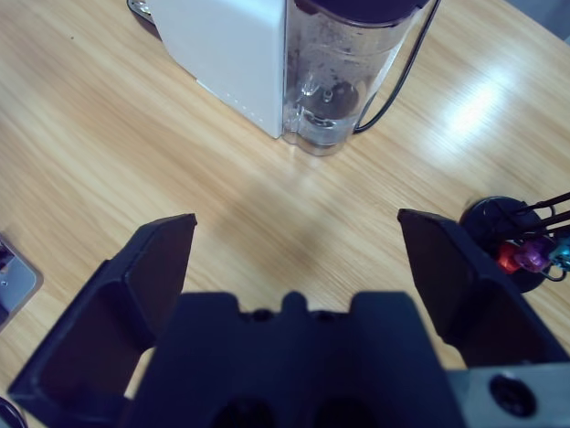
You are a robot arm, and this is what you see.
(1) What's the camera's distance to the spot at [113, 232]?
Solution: 0.292 m
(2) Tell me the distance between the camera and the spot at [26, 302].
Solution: 0.269 m
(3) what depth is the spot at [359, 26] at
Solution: 0.163 m
